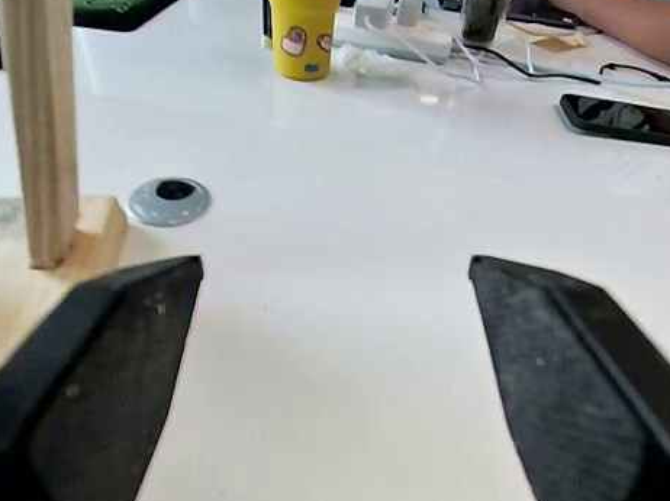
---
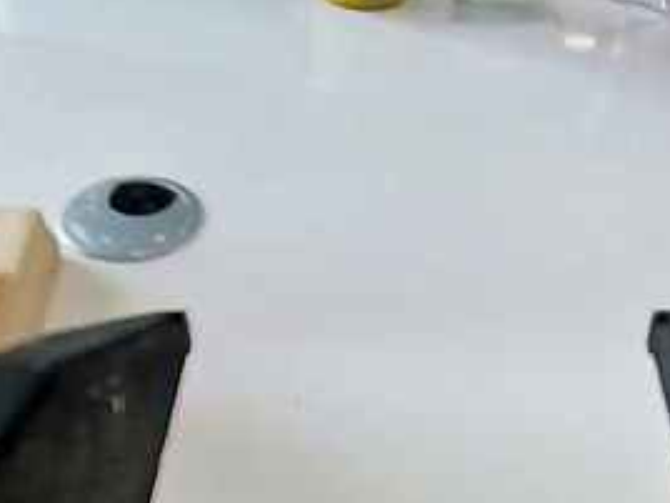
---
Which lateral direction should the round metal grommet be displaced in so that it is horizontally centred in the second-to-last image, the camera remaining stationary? Right
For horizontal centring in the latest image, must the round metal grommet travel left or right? Right
